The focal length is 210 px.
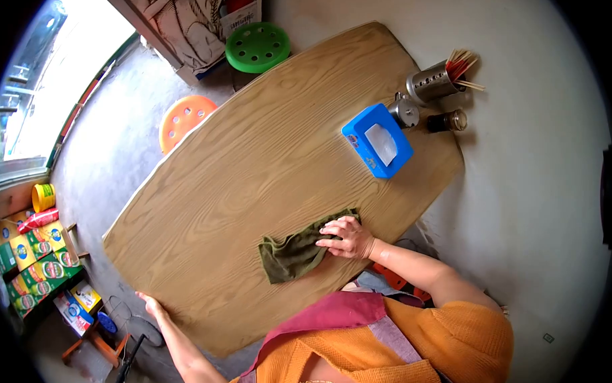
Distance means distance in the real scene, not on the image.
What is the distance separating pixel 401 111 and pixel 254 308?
679 mm

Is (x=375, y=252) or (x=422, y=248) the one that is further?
(x=422, y=248)

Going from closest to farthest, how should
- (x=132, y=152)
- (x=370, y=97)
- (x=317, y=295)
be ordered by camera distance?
(x=370, y=97) < (x=317, y=295) < (x=132, y=152)

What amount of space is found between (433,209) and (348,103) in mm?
866

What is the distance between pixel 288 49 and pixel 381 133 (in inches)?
22.76

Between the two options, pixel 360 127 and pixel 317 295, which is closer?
pixel 360 127

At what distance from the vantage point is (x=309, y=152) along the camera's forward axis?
0.492m

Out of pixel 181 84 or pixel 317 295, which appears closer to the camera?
pixel 317 295

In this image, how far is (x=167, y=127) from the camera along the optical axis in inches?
26.30

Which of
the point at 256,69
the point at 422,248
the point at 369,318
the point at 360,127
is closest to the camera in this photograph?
the point at 369,318

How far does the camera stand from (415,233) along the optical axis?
1.526 metres

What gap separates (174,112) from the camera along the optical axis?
66.5 centimetres

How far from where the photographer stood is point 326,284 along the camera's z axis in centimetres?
55.1

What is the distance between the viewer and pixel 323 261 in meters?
0.532

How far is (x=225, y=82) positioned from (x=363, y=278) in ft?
3.916

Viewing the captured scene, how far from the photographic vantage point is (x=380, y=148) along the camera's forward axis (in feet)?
1.481

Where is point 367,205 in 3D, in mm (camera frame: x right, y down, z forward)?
(165, 38, 537)

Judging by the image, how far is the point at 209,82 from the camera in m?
1.004

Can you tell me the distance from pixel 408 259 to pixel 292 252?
288 mm

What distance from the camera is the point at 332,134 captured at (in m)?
0.498

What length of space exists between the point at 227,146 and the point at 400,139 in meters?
0.413

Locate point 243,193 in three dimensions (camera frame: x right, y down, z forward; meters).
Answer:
(-0.150, 0.005, 0.480)

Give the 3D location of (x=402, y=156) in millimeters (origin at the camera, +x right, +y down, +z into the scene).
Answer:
(232, -85, 454)
